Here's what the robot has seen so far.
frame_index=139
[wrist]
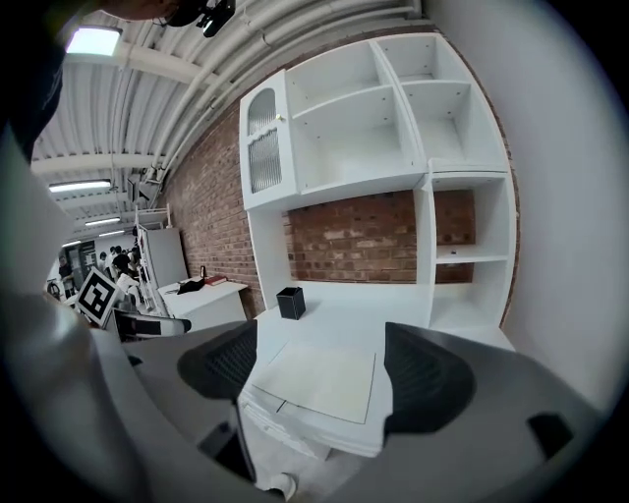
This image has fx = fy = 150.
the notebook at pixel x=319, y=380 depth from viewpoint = 31 cm.
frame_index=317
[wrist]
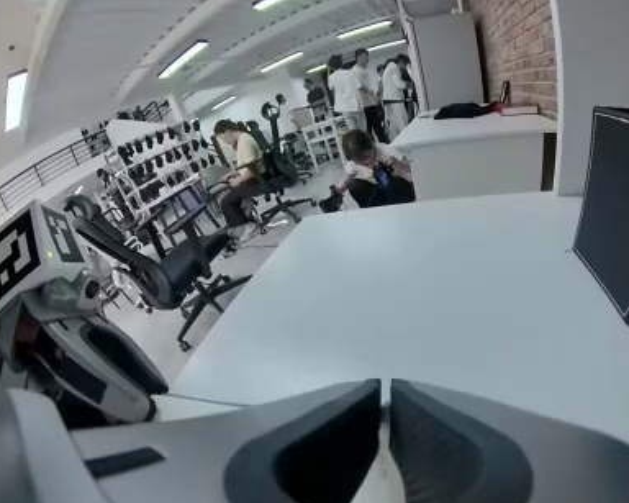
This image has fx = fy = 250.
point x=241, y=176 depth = 251 cm.
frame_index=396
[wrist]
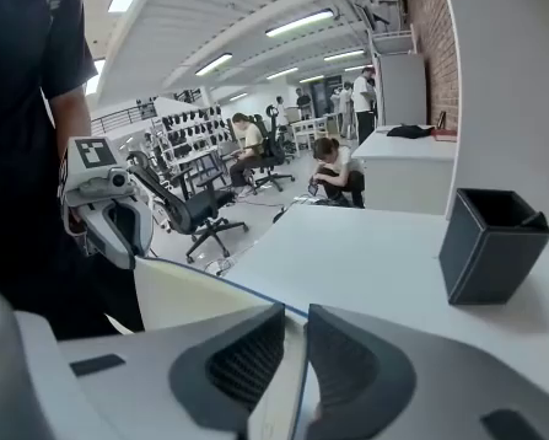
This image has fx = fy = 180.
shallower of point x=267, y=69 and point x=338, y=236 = Point x=338, y=236.
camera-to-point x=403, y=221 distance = 31 cm.
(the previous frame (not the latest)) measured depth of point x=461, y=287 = 16 cm.
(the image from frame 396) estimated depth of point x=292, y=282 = 27 cm.
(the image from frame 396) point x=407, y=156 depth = 70 cm.
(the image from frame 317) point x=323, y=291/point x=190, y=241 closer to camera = Point x=323, y=291.
